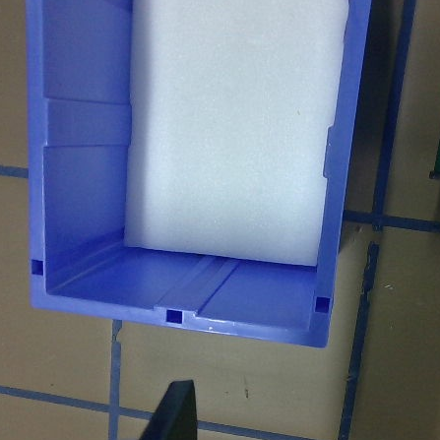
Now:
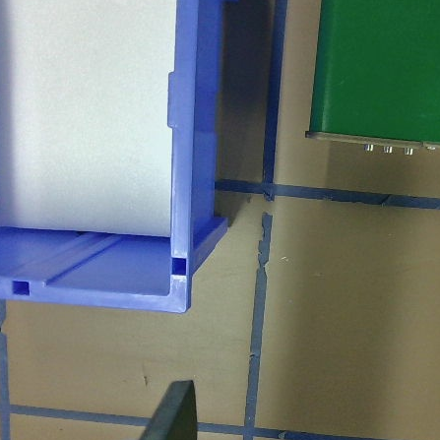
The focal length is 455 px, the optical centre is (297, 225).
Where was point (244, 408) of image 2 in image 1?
[339, 426]
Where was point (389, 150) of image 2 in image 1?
out of view
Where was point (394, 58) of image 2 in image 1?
out of view
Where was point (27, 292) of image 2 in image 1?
[179, 321]
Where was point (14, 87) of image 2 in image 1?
[150, 119]
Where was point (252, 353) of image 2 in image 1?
[350, 375]
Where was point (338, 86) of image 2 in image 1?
out of view
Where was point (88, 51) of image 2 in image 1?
[220, 88]
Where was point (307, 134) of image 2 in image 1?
[432, 175]
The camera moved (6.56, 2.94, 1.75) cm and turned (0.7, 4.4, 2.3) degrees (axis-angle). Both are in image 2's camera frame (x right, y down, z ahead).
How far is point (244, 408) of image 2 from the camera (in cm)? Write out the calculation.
Same point in image 1: (339, 426)
Lens distortion: small
With the camera's turn undone = (339, 426) rotated by (-0.7, -4.4, -2.3) degrees = (312, 431)
Parallax in x = 312 − 244 = 68 px
Pixels from centre = 312 − 297 = 15 px
Depth = (focal length × move right − pixels from centre × move ahead) ÷ parallax = (455 × 6.56 − 15 × 1.75) ÷ 68 = (2984.8 − 26.25) ÷ 68 = 2958.55 ÷ 68 = 43.5 cm
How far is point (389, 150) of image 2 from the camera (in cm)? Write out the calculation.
Same point in image 1: out of view, so can't triangulate
Depth ≈ 31.9 cm
